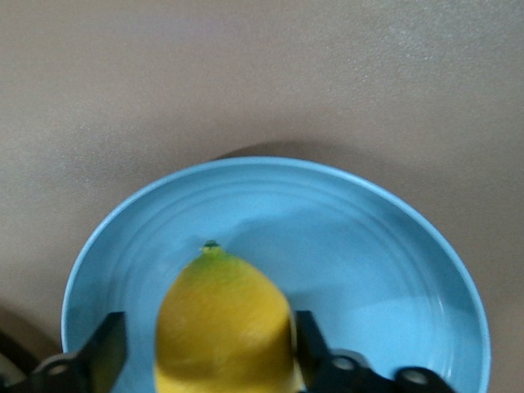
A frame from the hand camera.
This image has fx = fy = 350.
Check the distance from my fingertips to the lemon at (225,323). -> 2.4 cm
